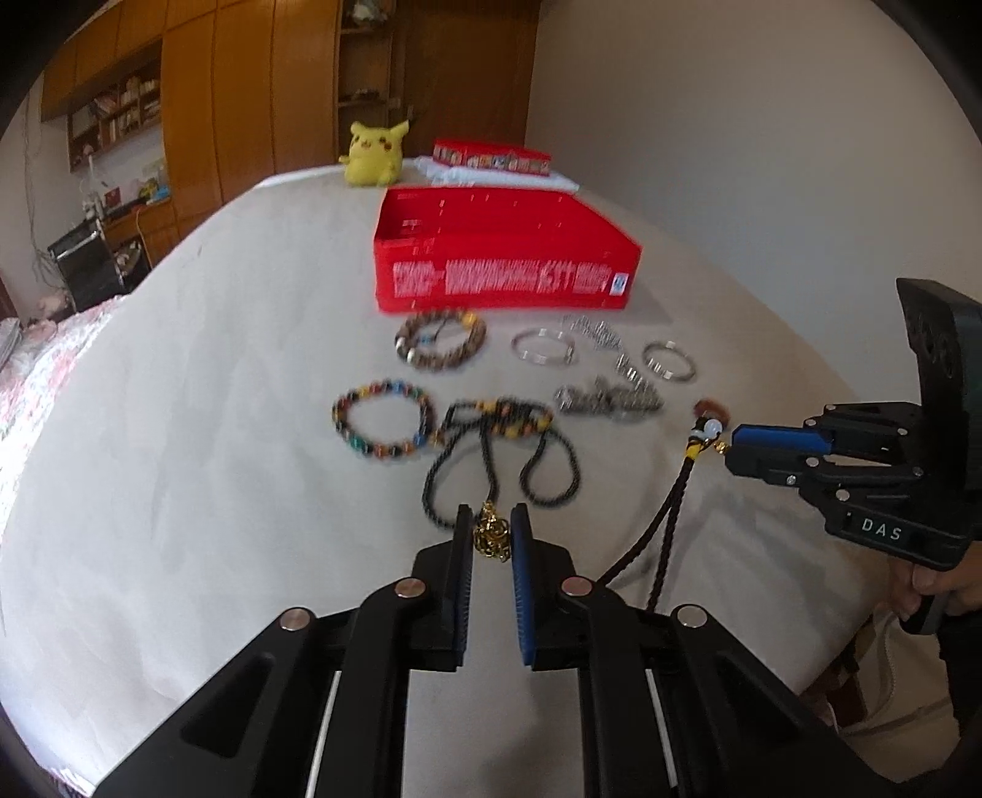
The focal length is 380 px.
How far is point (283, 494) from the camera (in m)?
0.184
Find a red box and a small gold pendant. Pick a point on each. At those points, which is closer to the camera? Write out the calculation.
Red box: at (448, 247), depth ~ 28.3 cm
Small gold pendant: at (492, 538), depth ~ 12.2 cm
Compare the depths: 12.2 < 28.3
Answer: small gold pendant
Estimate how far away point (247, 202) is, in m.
0.652
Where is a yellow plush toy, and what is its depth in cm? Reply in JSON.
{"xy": [373, 162], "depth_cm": 63.7}
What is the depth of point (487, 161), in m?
0.731
